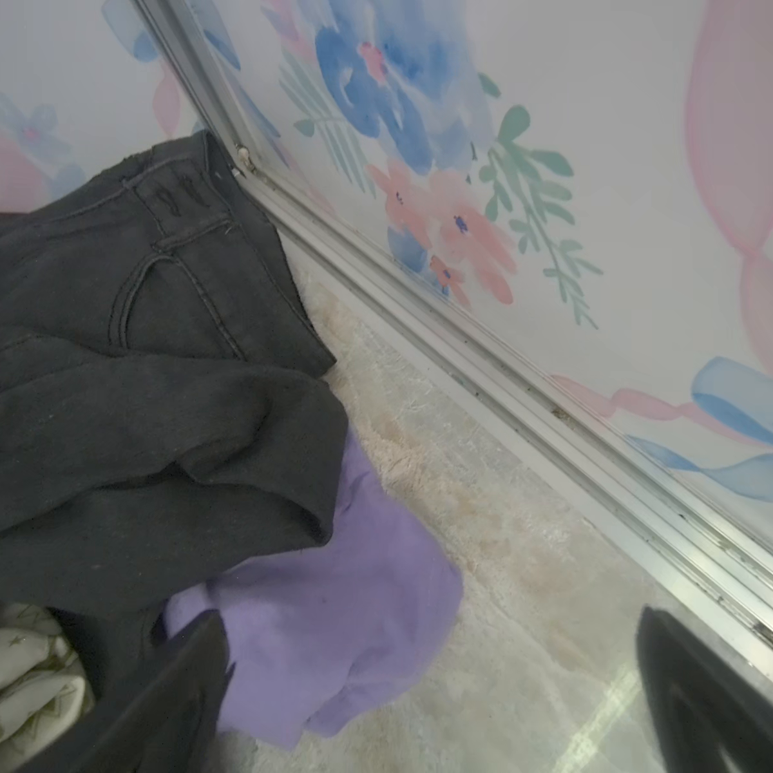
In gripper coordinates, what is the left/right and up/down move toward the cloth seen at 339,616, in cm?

The sideways and vertical offset from the gripper's axis to the cloth seen at 339,616 is 4.9 centimetres to the left and 11.8 centimetres down.

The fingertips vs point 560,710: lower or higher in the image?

The fingertips are higher in the image.

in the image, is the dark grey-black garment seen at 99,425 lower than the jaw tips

No.

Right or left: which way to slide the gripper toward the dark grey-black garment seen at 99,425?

Left, I think.

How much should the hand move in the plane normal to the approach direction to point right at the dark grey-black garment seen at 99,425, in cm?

The gripper should go 18.4 centimetres to the left and 3.9 centimetres down.

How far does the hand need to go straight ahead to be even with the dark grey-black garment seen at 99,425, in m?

Roughly 0.146 metres.

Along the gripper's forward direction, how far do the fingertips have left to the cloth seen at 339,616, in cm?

About 9.3 centimetres along the axis.

